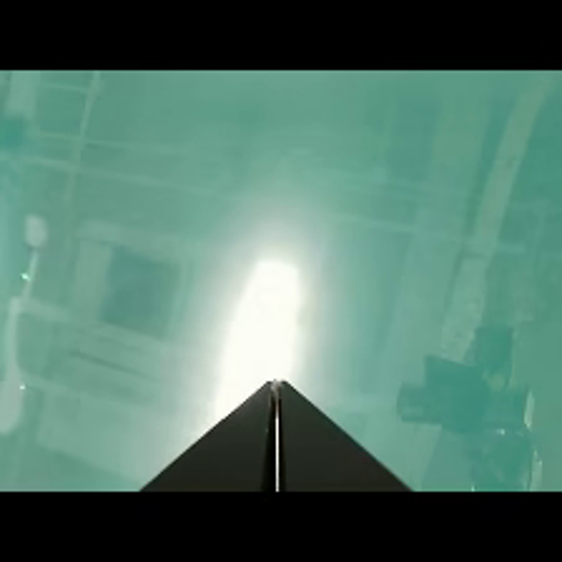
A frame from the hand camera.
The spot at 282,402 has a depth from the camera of 15.1cm.
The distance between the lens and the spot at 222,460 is 11.6cm.
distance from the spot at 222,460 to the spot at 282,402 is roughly 3.8cm
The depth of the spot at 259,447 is 12.7cm.
